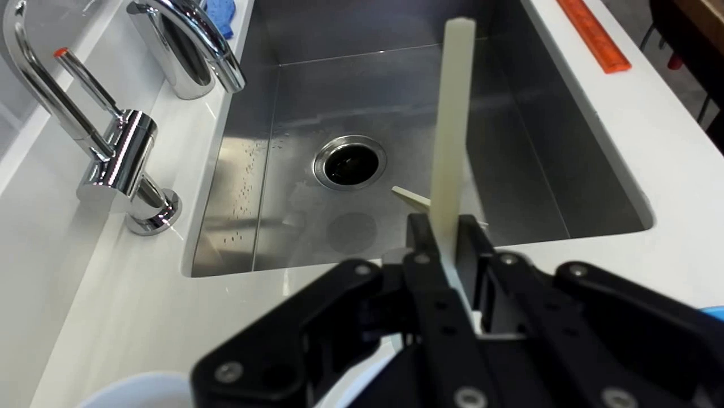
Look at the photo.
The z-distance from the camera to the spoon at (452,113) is 147 millimeters.
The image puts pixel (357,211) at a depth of 604 millimeters.
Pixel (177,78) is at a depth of 499 millimeters.
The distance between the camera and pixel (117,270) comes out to 381 millimeters.
